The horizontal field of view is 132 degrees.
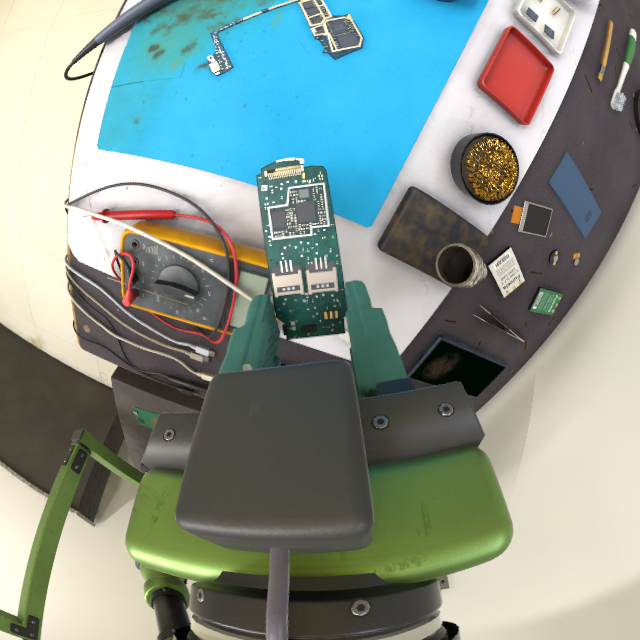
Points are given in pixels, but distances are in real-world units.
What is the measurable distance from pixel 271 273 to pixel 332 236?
0.04 m

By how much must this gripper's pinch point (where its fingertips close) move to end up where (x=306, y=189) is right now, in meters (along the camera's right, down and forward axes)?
(-0.002, -0.062, -0.022)

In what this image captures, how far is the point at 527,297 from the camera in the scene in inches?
10.85

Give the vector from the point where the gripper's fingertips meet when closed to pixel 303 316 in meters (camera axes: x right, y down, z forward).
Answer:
(-0.004, 0.005, 0.001)

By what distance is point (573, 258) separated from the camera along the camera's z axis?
241 millimetres

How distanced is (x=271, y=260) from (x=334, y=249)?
3.5 cm

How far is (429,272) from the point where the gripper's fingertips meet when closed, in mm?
133

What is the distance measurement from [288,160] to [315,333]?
9.9cm

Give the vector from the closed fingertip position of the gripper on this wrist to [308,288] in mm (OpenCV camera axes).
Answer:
(-1, -11, -6)

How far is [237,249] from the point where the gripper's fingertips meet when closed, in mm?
96

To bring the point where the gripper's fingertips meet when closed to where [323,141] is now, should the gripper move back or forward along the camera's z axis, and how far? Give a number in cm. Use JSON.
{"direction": "forward", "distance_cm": 2.2}

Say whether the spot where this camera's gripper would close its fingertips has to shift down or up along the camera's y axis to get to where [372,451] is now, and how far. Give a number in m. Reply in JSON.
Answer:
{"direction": "down", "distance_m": 0.038}

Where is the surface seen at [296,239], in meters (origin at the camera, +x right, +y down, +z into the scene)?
(-0.013, -0.043, 0.146)

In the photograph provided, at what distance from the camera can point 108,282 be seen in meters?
0.25

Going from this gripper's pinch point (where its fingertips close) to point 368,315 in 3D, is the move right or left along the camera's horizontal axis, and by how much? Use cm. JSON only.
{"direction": "right", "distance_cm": 2.6}

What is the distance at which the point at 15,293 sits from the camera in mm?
1027

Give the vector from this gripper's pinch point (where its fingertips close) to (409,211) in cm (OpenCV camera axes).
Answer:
(7.6, -8.0, 4.4)

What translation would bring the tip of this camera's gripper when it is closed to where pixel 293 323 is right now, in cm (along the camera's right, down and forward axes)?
(-1.0, 0.9, 0.3)

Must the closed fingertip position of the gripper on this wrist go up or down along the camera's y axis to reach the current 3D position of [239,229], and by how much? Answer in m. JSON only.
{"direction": "up", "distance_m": 0.070}

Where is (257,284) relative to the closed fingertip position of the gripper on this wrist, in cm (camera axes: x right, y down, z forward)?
(-4.5, -2.2, 6.1)
